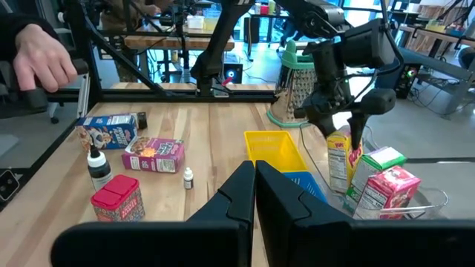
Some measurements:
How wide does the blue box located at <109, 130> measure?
The blue box located at <109, 130>: about 7.9 centimeters.
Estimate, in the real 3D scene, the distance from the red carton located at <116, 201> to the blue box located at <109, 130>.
They're about 25.8 centimeters apart.
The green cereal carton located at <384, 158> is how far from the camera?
Roughly 39.6 centimeters from the viewpoint.
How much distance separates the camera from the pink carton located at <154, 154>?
Estimated at 51.6 centimeters.
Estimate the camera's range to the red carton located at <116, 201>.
Approximately 35.5 centimeters.
